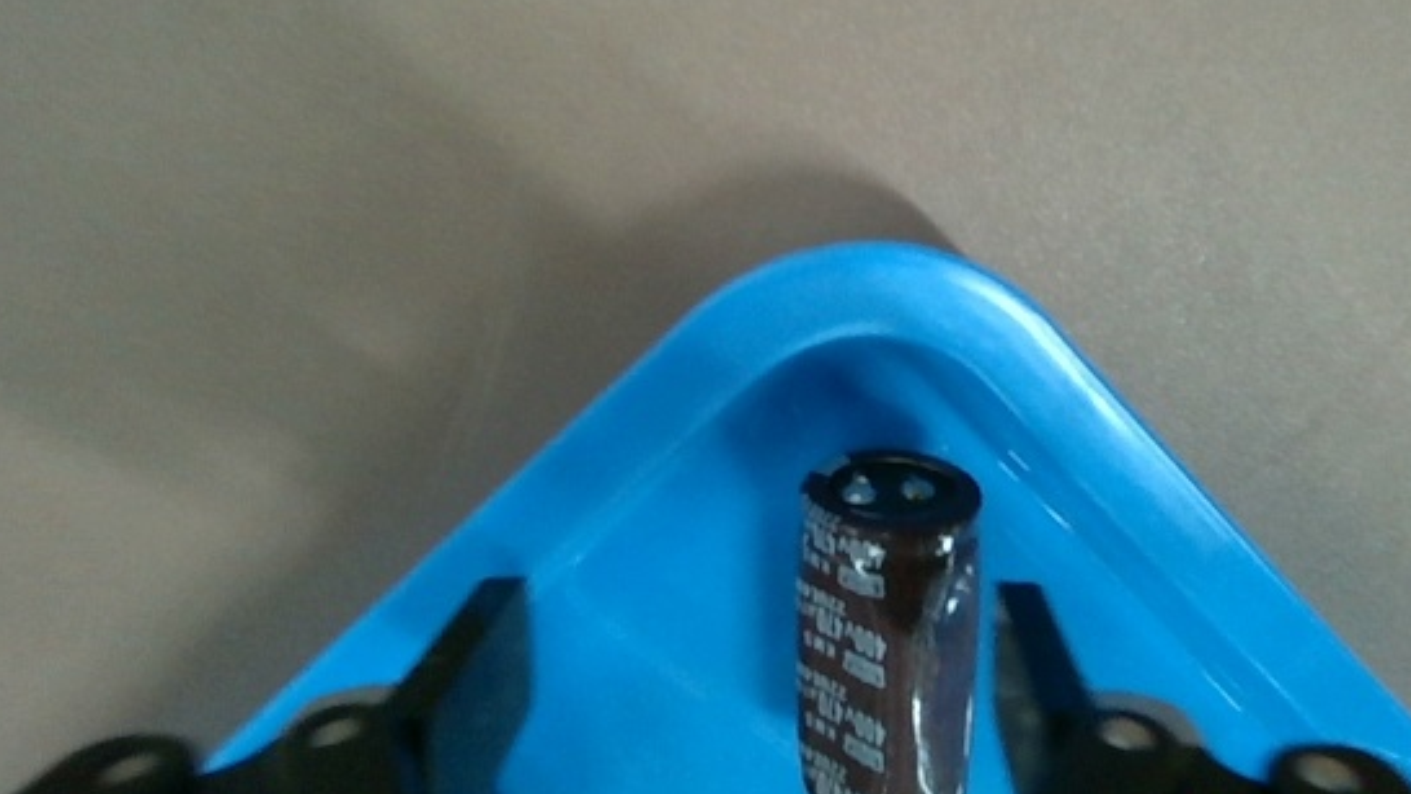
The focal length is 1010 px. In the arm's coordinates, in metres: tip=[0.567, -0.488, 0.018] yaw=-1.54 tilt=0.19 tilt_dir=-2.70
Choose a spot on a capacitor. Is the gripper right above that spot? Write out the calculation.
Capacitor: pixel (890, 665)
Where the gripper would land: (757, 593)
Offset right in the picture ~ 0.019 m
Offset up in the picture ~ 0.010 m, ignoring height (the point only appears below the landing spot because of the viewpoint)
Picture right, in the arm's axes = (cos(yaw), sin(yaw)) = (cos(-1.54), sin(-1.54)) = (0.031, -1.000)
Picture up, in the arm's axes = (-sin(yaw), cos(yaw)) = (1.000, 0.031)
Move = offset right * picture right + offset up * picture up = 0.019 * (0.031, -1.000) + 0.010 * (1.000, 0.031) = (0.011, -0.019) m
New position = tip + move = (0.567, -0.488) + (0.011, -0.019) = (0.578, -0.507) m
Length of the move = sqrt(0.011**2 + (-0.019)**2) = 0.022 m
Lined up (within 0.02 m)? 0.022 >= 0.02, so no
